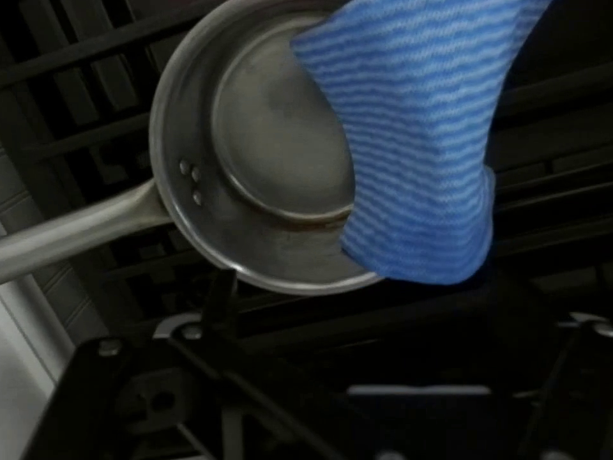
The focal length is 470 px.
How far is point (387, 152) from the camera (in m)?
0.220
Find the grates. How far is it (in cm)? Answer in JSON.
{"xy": [87, 135], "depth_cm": 31.1}
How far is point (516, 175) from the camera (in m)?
0.307
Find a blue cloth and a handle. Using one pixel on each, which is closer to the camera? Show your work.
Blue cloth: pixel (419, 147), depth ≈ 20.5 cm
Handle: pixel (33, 245), depth ≈ 24.8 cm
Comparison: 20.5 < 24.8
Answer: blue cloth
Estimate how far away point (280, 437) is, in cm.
8.2
